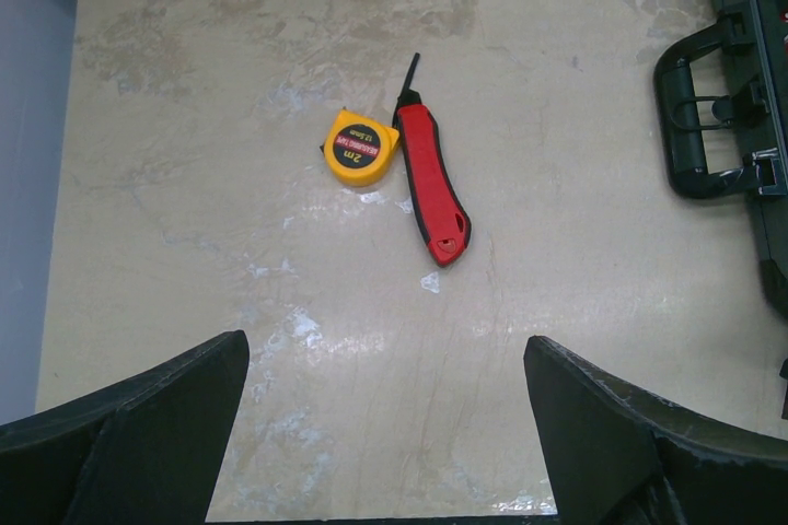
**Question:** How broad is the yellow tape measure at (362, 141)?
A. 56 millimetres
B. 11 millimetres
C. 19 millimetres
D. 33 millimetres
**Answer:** A

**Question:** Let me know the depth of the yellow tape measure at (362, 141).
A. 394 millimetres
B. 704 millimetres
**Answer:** A

